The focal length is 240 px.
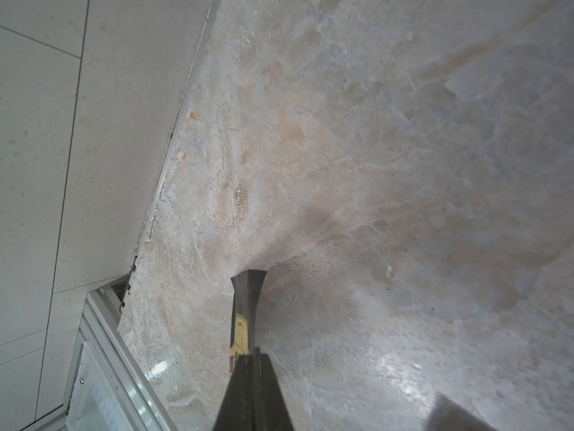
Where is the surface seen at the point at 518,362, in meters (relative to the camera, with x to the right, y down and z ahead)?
(0.089, 0.054, 0.104)

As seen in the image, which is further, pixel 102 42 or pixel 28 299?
pixel 28 299

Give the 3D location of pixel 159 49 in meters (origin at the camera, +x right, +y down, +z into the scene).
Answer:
(-0.105, -0.127, 0.191)

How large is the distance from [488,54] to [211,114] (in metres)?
0.138

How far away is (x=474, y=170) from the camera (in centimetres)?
10.5

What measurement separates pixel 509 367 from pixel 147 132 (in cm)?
28.4

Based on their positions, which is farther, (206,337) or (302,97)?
(206,337)

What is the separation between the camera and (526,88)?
0.098 meters

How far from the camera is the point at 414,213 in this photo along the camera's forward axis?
11.5 centimetres

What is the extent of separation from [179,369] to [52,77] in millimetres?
236

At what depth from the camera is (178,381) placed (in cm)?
20.6

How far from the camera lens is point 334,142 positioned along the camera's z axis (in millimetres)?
127

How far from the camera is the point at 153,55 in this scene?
0.625ft

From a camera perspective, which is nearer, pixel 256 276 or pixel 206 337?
pixel 256 276

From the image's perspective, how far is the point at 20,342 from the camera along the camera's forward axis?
0.234 metres

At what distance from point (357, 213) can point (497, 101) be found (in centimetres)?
6.2

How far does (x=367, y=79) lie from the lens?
118 millimetres

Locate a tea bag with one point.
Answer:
[245,298]
